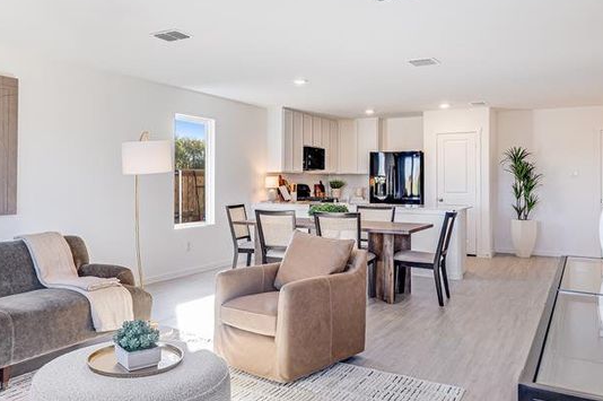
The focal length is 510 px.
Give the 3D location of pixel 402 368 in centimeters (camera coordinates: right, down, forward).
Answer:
(65, 111, 356)

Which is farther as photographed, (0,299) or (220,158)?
(220,158)

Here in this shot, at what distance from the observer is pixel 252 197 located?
795 centimetres

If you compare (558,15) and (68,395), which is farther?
(558,15)

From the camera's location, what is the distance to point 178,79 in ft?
18.9

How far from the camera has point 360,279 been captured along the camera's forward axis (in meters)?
3.63

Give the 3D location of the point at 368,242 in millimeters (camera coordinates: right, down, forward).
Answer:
(699, 440, 5664)

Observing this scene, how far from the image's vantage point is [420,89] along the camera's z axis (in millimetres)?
6831

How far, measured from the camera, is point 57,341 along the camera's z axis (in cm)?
323

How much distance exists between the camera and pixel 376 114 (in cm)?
961

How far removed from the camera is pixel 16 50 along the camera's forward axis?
4.27 meters

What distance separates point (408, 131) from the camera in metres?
9.95

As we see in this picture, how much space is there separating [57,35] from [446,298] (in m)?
4.51

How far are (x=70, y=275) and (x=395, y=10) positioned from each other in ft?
10.1

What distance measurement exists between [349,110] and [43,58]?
209 inches

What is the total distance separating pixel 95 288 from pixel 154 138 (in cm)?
278

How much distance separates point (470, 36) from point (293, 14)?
5.29ft

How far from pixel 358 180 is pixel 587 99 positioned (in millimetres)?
4008

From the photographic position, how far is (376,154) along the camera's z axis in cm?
988

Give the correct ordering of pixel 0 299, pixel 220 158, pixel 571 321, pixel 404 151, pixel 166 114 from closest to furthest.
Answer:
pixel 571 321 < pixel 0 299 < pixel 166 114 < pixel 220 158 < pixel 404 151

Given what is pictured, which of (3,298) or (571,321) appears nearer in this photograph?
(571,321)

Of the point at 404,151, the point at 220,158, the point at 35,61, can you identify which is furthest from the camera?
the point at 404,151

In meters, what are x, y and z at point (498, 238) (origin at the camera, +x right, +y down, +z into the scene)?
(3.35, 0.64, 9.37)
